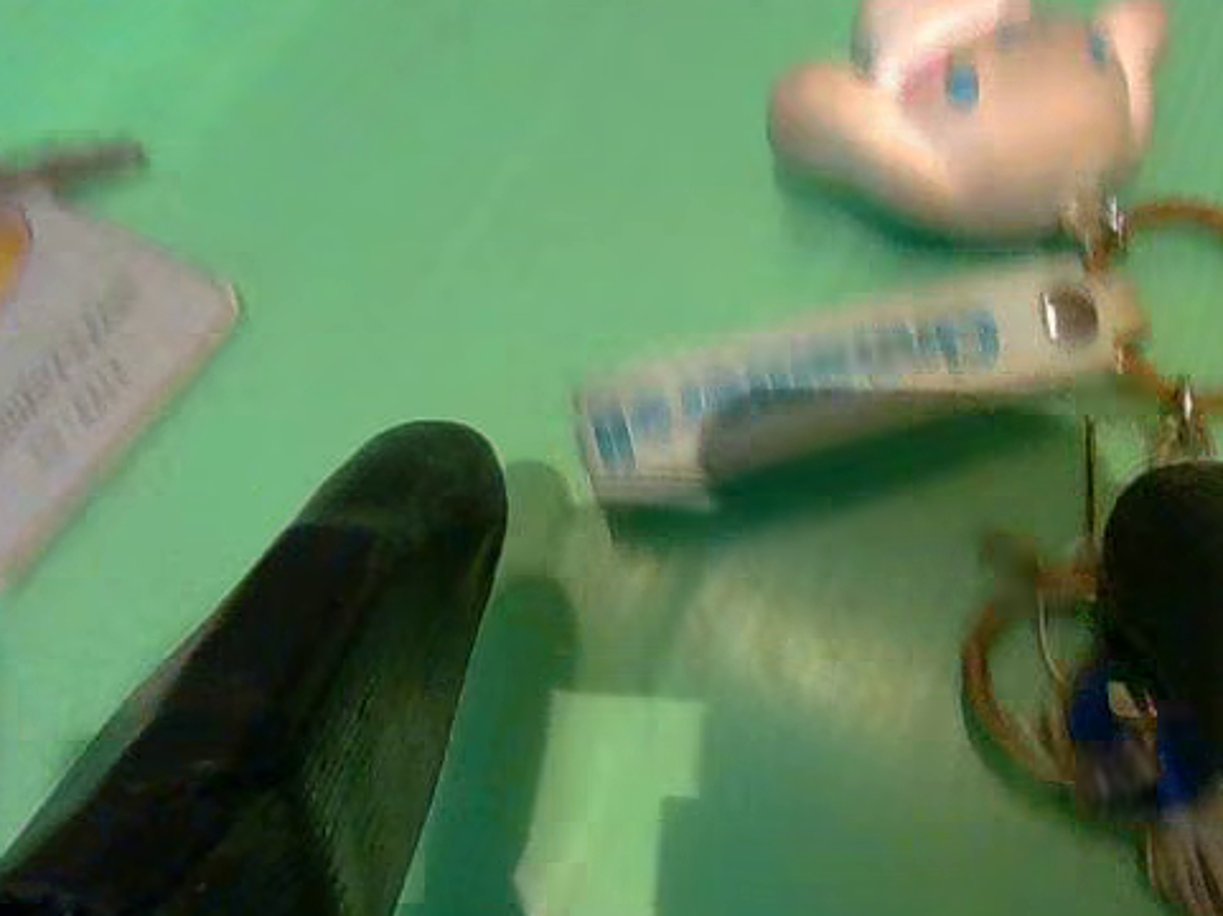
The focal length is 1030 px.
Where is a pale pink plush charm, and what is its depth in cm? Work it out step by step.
Position in the image: (985, 113)
Endpoints: (852, 62), (1145, 141)
Size in the image = √((1145 − 852)² + (141 − 62)²) = 303 px
Actual size ≈ 3.2 cm
Depth = focal length × actual size / size in the image = 1030 × 3.2 / 303 = 10.9 cm
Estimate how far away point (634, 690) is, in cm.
10.9
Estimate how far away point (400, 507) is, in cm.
8.1
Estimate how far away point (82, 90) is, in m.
0.162
